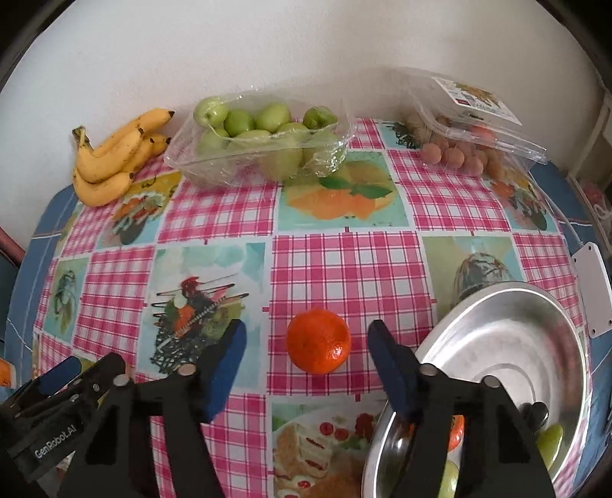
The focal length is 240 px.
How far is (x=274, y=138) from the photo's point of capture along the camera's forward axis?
0.18 m

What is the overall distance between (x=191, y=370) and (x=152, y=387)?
18mm

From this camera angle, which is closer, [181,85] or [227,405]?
[227,405]

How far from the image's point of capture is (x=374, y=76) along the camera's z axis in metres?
0.23

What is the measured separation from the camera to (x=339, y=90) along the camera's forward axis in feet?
0.82

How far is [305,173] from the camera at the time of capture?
0.662ft

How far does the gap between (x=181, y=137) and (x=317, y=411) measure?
0.928ft

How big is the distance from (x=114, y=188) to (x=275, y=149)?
0.25 meters

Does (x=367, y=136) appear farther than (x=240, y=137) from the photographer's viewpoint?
Yes

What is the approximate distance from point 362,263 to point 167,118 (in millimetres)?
320

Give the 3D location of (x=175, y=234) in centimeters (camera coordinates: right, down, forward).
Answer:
(-12.7, -2.9, 20.5)

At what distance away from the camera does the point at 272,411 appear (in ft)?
0.44

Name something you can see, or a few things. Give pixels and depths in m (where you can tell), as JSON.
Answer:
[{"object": "clamshell", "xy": [474, 130], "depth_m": 0.150}, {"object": "shiny metal bowl", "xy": [509, 345]}]

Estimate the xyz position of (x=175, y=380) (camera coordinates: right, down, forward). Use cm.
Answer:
(-4.7, 4.3, 6.8)

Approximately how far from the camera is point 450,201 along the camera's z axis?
19.6 centimetres

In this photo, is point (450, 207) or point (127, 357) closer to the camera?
point (127, 357)

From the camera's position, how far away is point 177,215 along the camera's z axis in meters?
0.22

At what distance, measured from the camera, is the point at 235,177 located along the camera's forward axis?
0.682 feet
